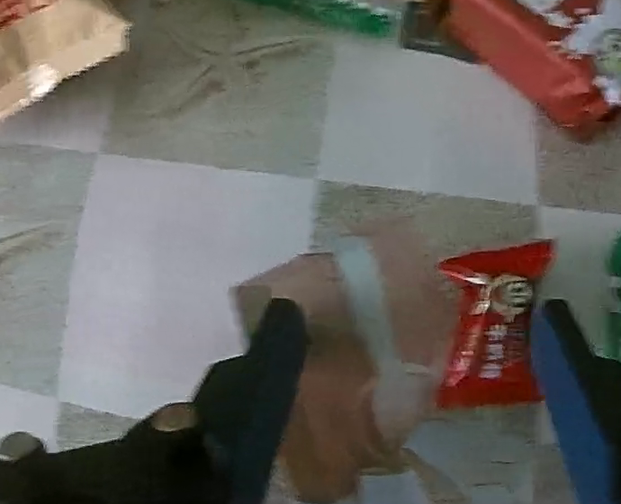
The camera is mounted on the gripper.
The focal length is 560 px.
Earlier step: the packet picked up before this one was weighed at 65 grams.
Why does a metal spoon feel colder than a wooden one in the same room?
Metal conducts heat away from your hand faster than wood does.

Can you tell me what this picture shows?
A dark gripper reaches over a checkered surface with a small red packet, a blurry brown item with a pale stripe, and other colorful packages near the edges.

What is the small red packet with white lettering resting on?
A checkered surface

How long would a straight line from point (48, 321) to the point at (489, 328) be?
11.1 cm.

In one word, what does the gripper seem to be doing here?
Grasping

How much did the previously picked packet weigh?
The previously picked packet weighed 65 grams.

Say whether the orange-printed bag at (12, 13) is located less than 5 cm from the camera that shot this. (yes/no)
No.

